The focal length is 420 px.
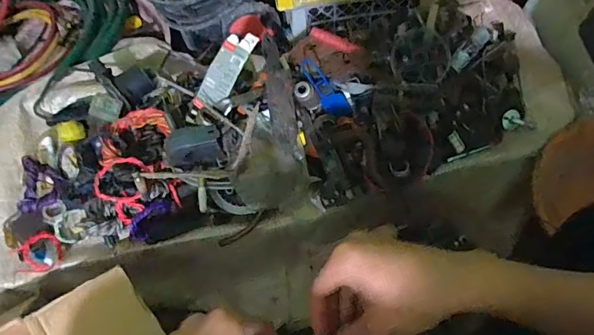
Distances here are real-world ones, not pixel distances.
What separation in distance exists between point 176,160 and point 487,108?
491 millimetres

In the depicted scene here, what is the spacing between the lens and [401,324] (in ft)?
0.99

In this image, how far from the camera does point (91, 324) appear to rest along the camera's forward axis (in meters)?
0.52

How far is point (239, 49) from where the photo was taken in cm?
58.3

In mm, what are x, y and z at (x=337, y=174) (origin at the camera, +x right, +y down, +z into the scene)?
(60, 10, 622)

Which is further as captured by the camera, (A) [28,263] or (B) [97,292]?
(A) [28,263]

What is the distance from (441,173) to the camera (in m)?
0.65

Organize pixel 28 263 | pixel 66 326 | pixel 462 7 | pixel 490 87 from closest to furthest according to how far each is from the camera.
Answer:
pixel 66 326 < pixel 28 263 < pixel 490 87 < pixel 462 7

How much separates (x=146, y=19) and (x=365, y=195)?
2.189 feet

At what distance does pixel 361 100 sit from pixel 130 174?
0.36m

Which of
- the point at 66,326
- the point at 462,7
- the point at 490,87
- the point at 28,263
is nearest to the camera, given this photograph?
the point at 66,326

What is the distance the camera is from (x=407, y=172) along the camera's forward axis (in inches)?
25.48

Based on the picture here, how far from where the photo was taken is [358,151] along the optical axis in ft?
2.14

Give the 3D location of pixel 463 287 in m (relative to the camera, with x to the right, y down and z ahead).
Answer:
(0.119, 0.086, 0.296)

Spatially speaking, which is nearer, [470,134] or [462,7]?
[470,134]

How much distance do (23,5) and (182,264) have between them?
0.69 m

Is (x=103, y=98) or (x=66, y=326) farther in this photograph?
(x=103, y=98)

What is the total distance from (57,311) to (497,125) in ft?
2.23

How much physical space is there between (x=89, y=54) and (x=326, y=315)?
0.70 meters

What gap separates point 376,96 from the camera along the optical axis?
2.156ft

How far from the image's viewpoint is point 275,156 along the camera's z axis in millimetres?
589

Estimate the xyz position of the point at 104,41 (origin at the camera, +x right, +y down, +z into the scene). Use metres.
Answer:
(-0.367, -0.240, 0.820)

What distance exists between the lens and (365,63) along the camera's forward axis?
663mm
